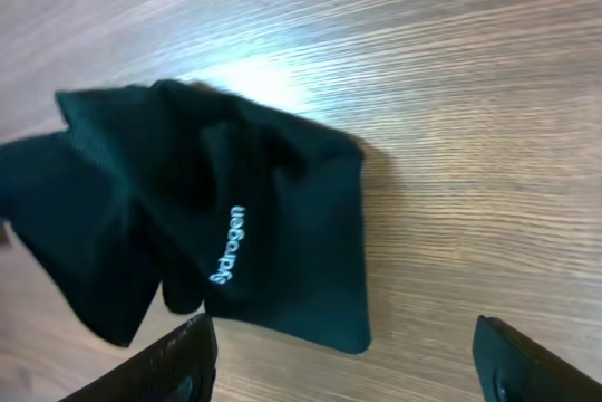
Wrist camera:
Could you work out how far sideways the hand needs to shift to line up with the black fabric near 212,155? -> 95 mm to the left
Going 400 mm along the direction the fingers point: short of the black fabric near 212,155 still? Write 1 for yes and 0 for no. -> 0
